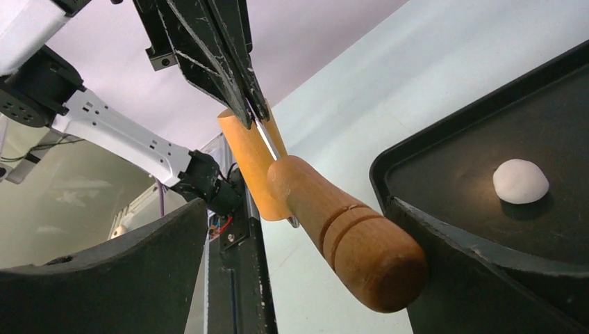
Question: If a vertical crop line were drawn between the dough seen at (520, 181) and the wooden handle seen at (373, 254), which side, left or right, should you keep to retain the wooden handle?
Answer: left

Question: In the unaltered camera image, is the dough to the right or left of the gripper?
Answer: right

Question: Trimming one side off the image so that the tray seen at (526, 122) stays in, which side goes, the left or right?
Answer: left

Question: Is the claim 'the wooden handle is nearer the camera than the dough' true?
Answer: yes

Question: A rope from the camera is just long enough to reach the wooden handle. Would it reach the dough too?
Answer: no

